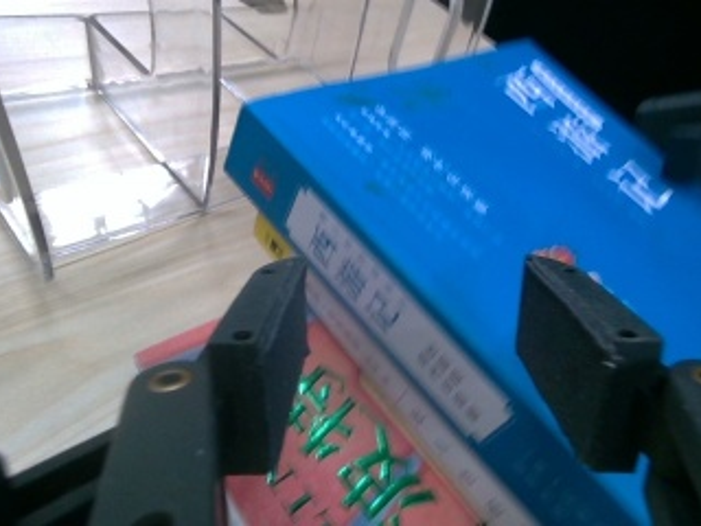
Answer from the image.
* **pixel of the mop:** no mop visible
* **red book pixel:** (342,461)
